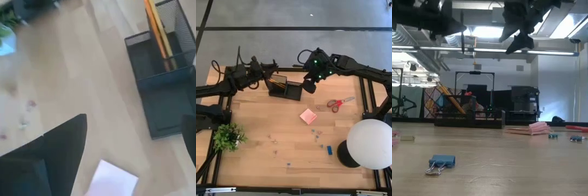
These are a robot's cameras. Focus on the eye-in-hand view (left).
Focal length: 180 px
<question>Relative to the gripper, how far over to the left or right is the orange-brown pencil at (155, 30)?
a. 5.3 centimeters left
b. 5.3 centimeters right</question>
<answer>b.</answer>
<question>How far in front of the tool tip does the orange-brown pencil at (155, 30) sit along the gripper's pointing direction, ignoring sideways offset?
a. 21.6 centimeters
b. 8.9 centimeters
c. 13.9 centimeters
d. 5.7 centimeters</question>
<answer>a.</answer>
